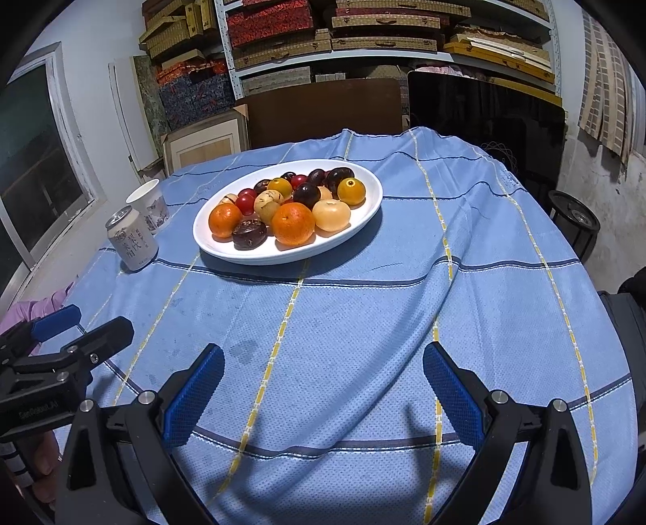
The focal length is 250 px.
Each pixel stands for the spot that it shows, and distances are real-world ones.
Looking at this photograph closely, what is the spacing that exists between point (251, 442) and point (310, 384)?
6.5cm

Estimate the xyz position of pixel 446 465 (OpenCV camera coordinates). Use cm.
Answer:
(8.1, 12.7, 11.4)

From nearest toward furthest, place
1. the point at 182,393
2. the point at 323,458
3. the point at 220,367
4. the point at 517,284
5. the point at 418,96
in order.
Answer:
1. the point at 182,393
2. the point at 220,367
3. the point at 323,458
4. the point at 517,284
5. the point at 418,96

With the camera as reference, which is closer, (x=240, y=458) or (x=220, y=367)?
(x=220, y=367)

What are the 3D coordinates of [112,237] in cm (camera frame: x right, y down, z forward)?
(-30.6, -5.4, 25.9)

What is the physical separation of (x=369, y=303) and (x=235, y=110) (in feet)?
4.523

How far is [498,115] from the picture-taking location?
1646 millimetres

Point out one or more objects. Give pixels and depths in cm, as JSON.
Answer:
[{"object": "oranges", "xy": [293, 223], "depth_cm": 25.1}]

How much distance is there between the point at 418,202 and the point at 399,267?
139 mm

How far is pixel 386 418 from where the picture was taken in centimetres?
14.9

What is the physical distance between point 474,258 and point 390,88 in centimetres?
117.3

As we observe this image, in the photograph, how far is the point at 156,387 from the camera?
180 millimetres

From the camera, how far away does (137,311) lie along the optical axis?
25.1 cm

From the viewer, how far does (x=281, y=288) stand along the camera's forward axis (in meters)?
0.247

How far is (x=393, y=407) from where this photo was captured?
0.504 feet

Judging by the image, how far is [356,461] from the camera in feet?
0.426

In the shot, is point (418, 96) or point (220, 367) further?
point (418, 96)

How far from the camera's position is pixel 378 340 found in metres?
0.194
